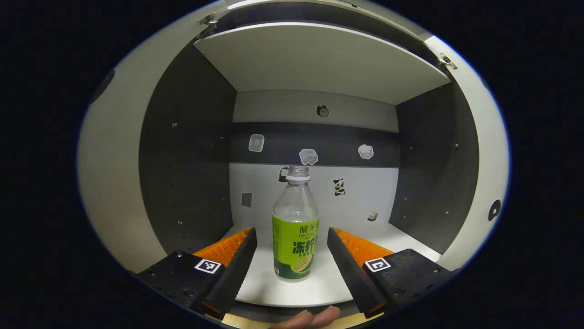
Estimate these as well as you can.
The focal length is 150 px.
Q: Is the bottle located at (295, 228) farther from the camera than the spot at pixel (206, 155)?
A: No
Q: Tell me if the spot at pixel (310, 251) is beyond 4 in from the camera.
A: Yes
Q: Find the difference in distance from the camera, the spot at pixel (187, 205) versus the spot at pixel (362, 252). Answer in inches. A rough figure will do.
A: About 3 in
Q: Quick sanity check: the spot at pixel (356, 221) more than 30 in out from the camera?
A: No
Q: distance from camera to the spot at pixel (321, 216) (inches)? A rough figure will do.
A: About 14 in
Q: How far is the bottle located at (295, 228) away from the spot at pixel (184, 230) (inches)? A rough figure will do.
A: About 7 in
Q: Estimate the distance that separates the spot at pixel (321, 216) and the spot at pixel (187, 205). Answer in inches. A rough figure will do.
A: About 12 in
